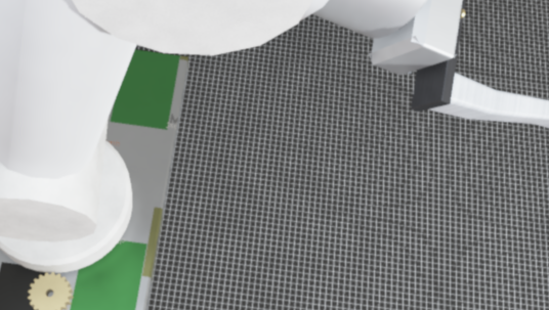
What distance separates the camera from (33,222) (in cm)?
52.0

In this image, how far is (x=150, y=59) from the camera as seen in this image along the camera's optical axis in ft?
2.393

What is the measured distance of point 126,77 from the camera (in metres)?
0.717

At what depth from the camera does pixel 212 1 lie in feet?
0.959

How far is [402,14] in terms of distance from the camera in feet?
1.096

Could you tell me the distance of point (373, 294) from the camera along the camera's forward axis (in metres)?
1.608

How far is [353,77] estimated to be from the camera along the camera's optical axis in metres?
1.850

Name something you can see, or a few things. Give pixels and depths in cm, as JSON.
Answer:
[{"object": "gear", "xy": [43, 292], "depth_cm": 59.9}]

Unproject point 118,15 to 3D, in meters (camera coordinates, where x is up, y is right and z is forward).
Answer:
(0.063, -0.070, 0.300)

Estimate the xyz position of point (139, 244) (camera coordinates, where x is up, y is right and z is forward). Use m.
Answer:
(-0.086, -0.131, 0.643)

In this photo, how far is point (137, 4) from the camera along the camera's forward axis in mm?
293
